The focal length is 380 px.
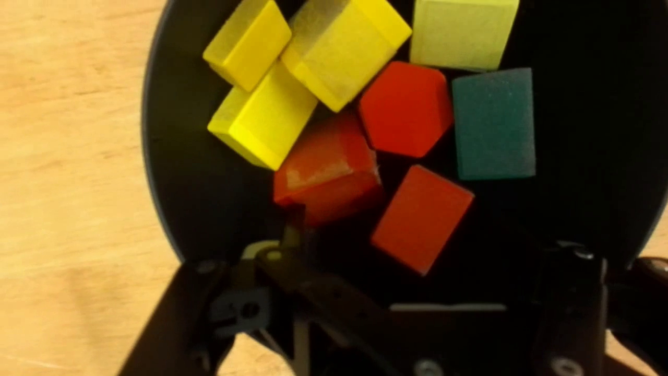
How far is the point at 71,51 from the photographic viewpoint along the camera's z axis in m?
0.175

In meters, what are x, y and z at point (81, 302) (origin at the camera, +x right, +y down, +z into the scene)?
(-0.134, 0.059, 0.203)

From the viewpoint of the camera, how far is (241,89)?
0.131m

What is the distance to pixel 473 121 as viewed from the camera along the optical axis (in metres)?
0.144

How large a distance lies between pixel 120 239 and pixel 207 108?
0.102 metres

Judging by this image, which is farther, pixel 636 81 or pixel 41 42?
pixel 41 42

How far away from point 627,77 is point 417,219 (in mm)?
88

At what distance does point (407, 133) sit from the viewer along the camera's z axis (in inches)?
5.81

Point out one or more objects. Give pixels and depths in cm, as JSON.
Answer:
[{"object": "red block", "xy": [422, 219], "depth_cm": 14.4}, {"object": "bowl", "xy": [178, 173], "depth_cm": 12.9}]

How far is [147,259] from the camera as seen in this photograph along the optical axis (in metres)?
0.198

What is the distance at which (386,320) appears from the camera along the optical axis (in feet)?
0.268

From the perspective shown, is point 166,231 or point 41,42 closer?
point 166,231

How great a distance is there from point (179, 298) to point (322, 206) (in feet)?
0.228

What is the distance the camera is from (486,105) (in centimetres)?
14.2

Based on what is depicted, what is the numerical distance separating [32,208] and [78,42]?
0.085 m

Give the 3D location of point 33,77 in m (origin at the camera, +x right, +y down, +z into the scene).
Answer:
(-0.140, -0.052, 0.177)

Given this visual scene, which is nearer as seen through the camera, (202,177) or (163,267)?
(202,177)

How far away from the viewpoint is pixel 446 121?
0.147 meters
